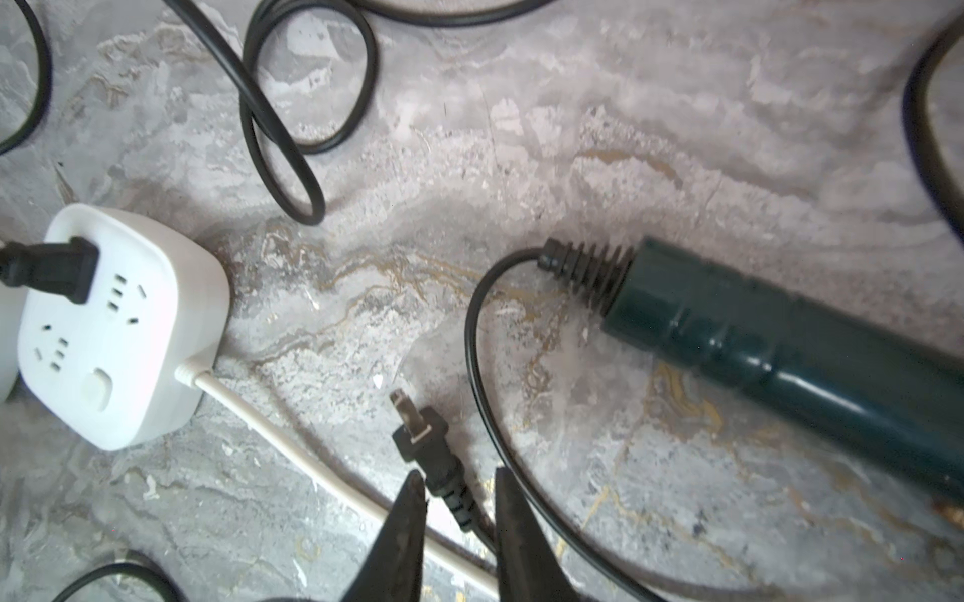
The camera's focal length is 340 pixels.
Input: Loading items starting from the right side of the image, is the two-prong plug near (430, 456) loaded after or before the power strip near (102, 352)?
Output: Before.
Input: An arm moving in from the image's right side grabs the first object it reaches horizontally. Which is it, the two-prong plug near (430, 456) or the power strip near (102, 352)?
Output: The two-prong plug.
